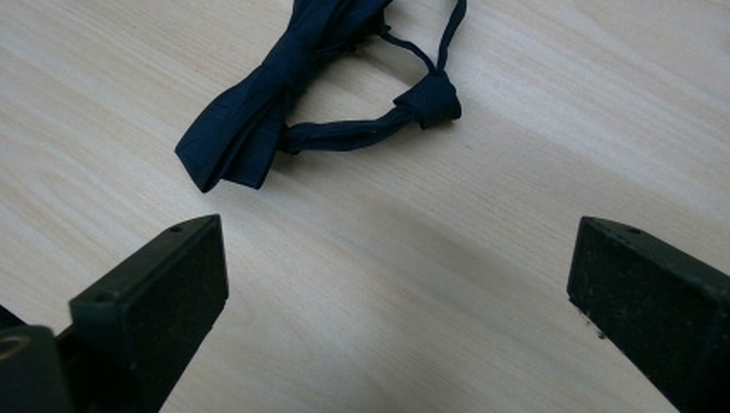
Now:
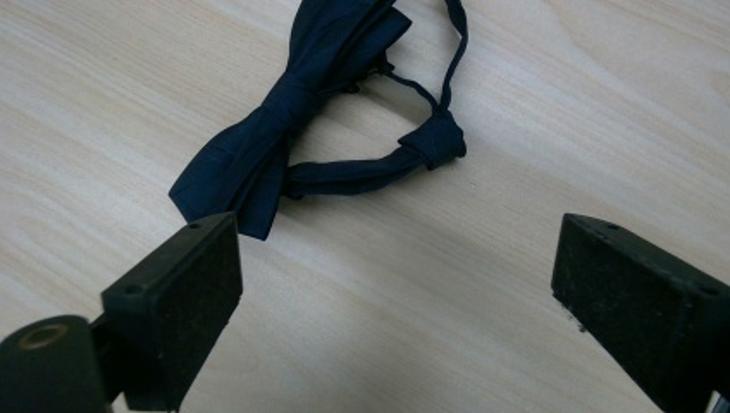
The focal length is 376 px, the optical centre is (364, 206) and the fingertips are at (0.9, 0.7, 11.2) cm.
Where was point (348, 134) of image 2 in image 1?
[347, 98]
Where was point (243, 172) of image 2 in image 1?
[240, 123]
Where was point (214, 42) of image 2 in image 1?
[224, 10]
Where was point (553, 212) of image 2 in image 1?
[551, 177]
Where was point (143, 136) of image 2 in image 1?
[156, 99]
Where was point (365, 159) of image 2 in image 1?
[361, 119]
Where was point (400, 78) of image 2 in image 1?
[395, 38]
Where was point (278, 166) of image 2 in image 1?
[274, 120]
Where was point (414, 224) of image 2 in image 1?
[408, 186]
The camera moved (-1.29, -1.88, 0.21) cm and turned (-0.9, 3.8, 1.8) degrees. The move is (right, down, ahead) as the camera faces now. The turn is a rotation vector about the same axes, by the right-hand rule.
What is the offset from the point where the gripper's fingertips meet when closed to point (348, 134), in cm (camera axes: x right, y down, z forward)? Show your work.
Same point in image 1: (347, 98)
Lens distortion: small
Without the rotation = (347, 98) rotated by (0.9, -3.8, -1.8) degrees = (318, 92)
Parallax in y = 92 − 134 = -42 px
Pixels from centre = 92 − 206 = -114 px
Depth = (focal length × move down − pixels from centre × move ahead) / parallax = (376 × (-1.88) − (-114) × 0.21) / (-42) = (-706.88 − (-23.94)) / (-42) = -682.94 / (-42) = 16.3 cm
Right of the camera = (x − centre x) × depth / focal length = (348 − 364) × 16.3 / 376 = -0.7 cm
Down from the camera = (y − centre y) × depth / focal length = (134 − 206) × 16.3 / 376 = -3.1 cm
Offset = (right, down, depth) − fingertips = (-0.7, -3.1, 16.3) − (0.9, 0.7, 11.2) = (-1.6, -3.8, 5.1) cm
Between the fingers? no
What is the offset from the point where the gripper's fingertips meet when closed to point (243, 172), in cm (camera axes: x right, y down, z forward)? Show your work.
Same point in image 1: (240, 123)
Lens distortion: small
Without the rotation = (240, 123) rotated by (0.9, -3.8, -1.8) degrees = (208, 119)
Parallax in y = 119 − 172 = -53 px
Pixels from centre = 119 − 206 = -87 px
Depth = (focal length × move down − pixels from centre × move ahead) / parallax = (376 × (-1.88) − (-87) × 0.21) / (-53) = (-706.88 − (-18.27)) / (-53) = -688.61 / (-53) = 13.0 cm
Right of the camera = (x − centre x) × depth / focal length = (243 − 364) × 13.0 / 376 = -4.2 cm
Down from the camera = (y − centre y) × depth / focal length = (172 − 206) × 13.0 / 376 = -1.2 cm
Offset = (right, down, depth) − fingertips = (-4.2, -1.2, 13.0) − (0.9, 0.7, 11.2) = (-5.1, -1.9, 1.8) cm
Between the fingers? no
